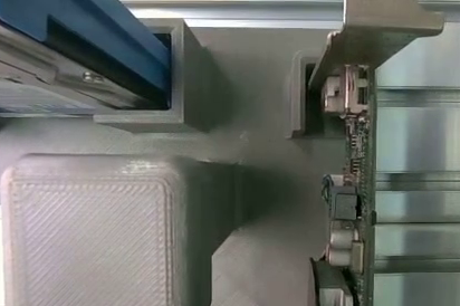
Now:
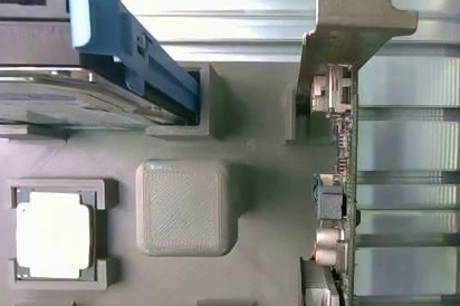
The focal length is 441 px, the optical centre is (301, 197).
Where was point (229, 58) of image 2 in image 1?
[220, 24]
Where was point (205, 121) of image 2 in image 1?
[179, 104]
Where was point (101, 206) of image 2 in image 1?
hidden
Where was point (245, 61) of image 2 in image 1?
[236, 28]
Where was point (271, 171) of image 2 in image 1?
[272, 174]
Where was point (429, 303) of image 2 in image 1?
out of view
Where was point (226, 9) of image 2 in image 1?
out of view
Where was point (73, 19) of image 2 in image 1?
out of view
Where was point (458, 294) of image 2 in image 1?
out of view
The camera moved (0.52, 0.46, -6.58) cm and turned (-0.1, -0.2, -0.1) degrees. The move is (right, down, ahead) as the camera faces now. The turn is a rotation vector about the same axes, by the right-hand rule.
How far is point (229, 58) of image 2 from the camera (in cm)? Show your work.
Same point in image 1: (220, 24)
Lens distortion: small
With the camera's turn undone = (220, 24) rotated by (0.1, 0.2, 0.1) degrees = (222, 23)
Disparity in y = 23 − 58 = -35 px
Pixels from centre = 23 − 197 = -174 px
Depth = (focal length × move down − pixels from centre × move ahead) / disparity = (441 × 0.46 − (-174) × (-6.58)) / (-35) = (202.86 − 1144.92) / (-35) = -942.06 / (-35) = 26.9 cm
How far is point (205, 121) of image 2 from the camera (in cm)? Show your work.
Same point in image 1: (179, 104)
Lens distortion: small
With the camera's turn undone = (179, 104) rotated by (0.1, 0.2, 0.1) degrees = (181, 103)
Disparity in x = 181 − 205 = -24 px
Pixels from centre = 181 − 301 = -120 px
Depth = (focal length × move right − pixels from centre × move ahead) / disparity = (441 × 0.52 − (-120) × (-6.58)) / (-24) = (229.32 − 789.6) / (-24) = -560.28 / (-24) = 23.3 cm
